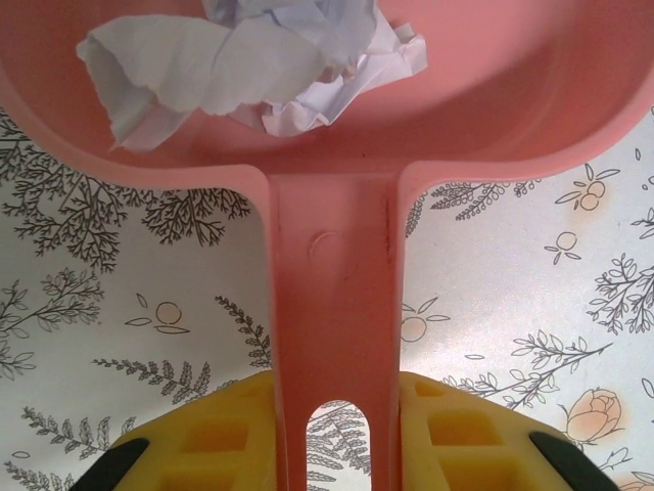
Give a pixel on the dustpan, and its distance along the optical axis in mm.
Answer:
[332, 133], 105 mm

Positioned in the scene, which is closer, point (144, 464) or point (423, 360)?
point (144, 464)

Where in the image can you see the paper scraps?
[255, 61]

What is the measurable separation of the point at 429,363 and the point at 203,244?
7.7 centimetres

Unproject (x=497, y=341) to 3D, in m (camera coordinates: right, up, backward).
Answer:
(0.051, -0.029, -0.121)

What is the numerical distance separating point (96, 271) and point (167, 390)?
0.042 m

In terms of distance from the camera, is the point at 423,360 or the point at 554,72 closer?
the point at 554,72

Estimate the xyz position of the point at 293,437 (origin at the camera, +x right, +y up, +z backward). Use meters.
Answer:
(-0.007, -0.037, -0.077)

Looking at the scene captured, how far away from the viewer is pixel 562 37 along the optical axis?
98 mm

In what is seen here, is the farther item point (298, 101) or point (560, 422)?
point (560, 422)

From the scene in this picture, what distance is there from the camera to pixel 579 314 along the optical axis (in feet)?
0.393

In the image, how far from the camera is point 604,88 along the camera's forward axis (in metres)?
0.084

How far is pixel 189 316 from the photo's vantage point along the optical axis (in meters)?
0.119

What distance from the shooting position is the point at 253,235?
0.379 ft

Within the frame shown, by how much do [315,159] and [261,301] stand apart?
45 millimetres

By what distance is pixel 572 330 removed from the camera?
12.0 cm

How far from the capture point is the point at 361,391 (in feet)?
0.252

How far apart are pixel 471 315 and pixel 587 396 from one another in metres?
0.046

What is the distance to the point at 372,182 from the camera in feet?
0.239
